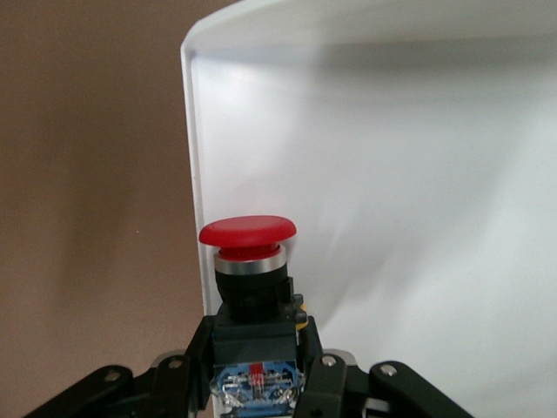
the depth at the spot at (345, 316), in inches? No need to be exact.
8in
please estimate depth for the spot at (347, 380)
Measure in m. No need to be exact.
0.11m
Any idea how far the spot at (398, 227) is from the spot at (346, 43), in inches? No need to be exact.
4in
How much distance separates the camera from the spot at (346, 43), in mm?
159mm
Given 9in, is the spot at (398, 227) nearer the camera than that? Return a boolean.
true
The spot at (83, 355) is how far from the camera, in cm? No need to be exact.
33cm
